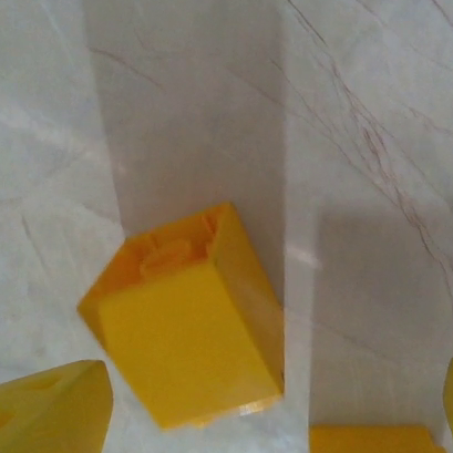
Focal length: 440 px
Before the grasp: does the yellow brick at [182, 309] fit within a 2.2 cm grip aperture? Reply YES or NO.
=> NO
